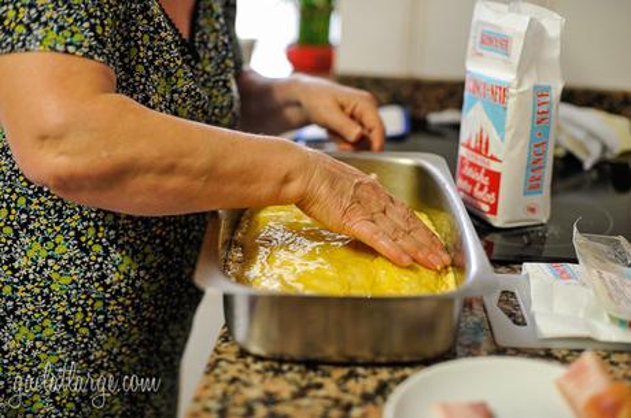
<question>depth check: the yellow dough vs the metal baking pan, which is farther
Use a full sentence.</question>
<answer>Of the yellow dough and the metal baking pan, the one farther from the camera is the yellow dough.</answer>
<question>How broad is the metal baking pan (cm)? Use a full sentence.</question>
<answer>The width across the metal baking pan works out to 25.5 cm.</answer>
